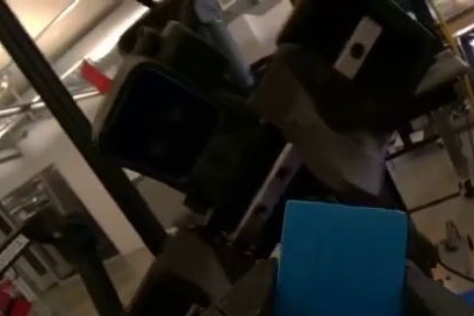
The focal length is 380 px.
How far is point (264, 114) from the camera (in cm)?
15.5
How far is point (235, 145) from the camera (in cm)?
18.5
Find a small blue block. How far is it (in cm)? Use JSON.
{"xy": [340, 272], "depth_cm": 8.9}
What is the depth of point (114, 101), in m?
0.162
